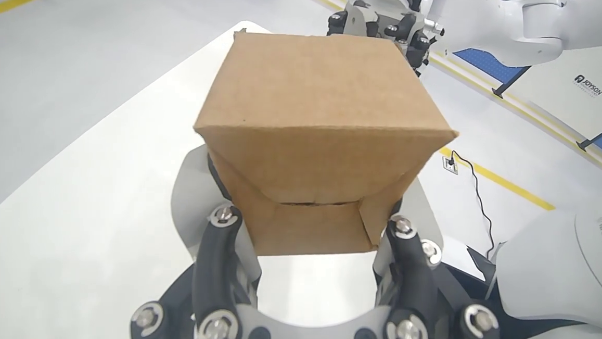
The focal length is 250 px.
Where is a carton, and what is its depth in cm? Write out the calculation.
Position in the image: (318, 113)
Edges: (205, 142), (438, 149)
Apparent size = sqrt((438 - 205)^2 + (149 - 142)^2) = 233 px
True size: about 6.6 cm
Depth = focal length * true size / apparent size = 250 * 6.6 / 233 = 7.1 cm
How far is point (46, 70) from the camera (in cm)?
104.2
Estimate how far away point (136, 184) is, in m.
0.34
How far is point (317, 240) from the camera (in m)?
0.11
